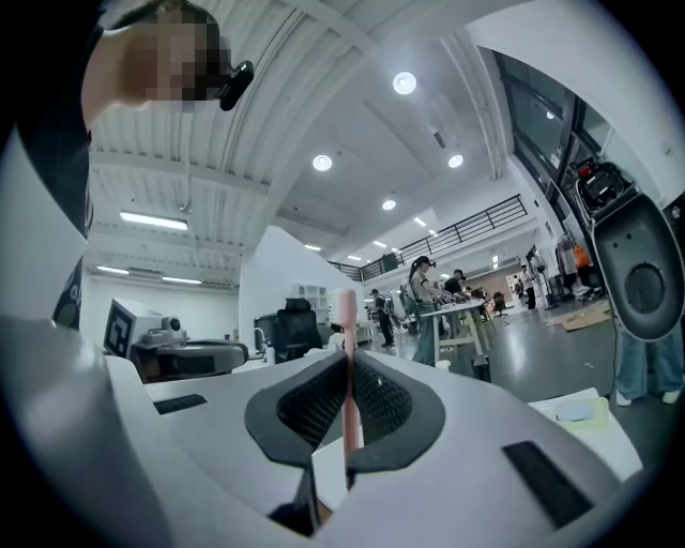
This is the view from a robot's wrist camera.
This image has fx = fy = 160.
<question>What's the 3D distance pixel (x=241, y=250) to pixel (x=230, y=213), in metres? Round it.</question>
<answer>1.1</answer>
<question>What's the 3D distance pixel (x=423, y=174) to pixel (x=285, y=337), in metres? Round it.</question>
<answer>6.6</answer>
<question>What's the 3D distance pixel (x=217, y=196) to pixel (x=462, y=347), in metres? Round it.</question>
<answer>4.5</answer>
